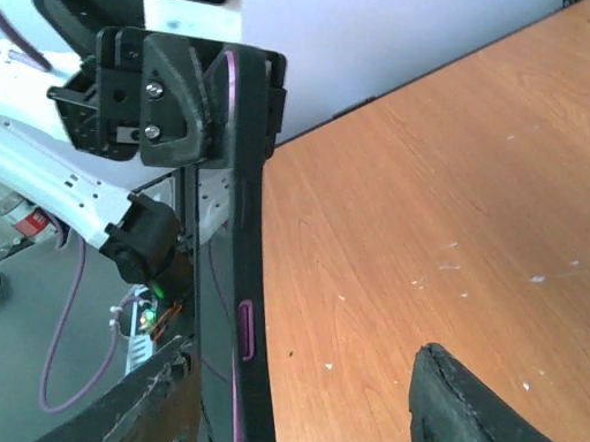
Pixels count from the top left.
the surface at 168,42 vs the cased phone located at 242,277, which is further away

The surface at 168,42.

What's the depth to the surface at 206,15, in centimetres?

23.0 cm.

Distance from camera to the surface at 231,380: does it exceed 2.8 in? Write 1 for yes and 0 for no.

1

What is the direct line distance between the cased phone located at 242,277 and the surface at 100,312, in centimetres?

59.4 cm.

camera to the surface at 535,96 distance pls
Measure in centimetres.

60.9 cm.

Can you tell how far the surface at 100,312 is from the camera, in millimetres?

664 mm.

